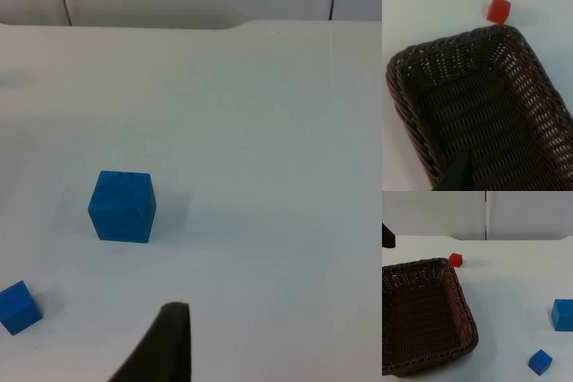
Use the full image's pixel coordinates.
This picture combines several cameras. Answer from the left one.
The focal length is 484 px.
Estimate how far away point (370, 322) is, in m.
0.410
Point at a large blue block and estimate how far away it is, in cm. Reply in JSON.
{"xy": [121, 207], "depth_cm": 43.8}
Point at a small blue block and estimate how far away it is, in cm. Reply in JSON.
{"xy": [15, 307], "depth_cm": 40.3}
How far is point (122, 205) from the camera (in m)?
0.439
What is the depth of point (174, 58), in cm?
67.0
